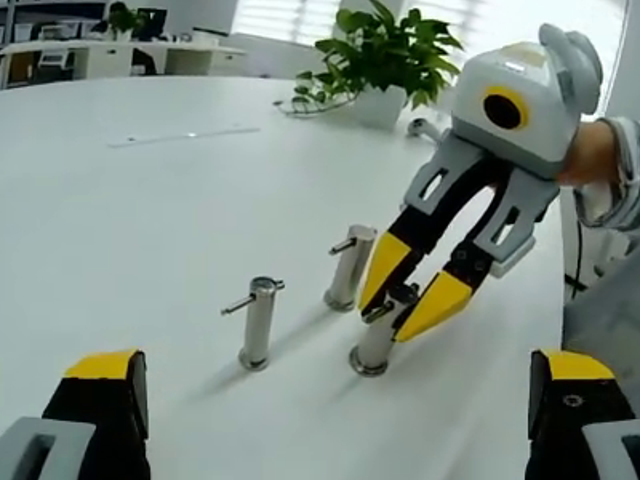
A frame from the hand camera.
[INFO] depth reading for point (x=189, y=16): 404.0 cm
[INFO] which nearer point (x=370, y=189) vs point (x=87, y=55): Point (x=370, y=189)
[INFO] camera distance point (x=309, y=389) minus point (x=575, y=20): -125.1 cm
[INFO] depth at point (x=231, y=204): 35.1 cm
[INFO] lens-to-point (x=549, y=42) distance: 13.2 cm
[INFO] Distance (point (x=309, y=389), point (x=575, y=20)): 264.8 cm
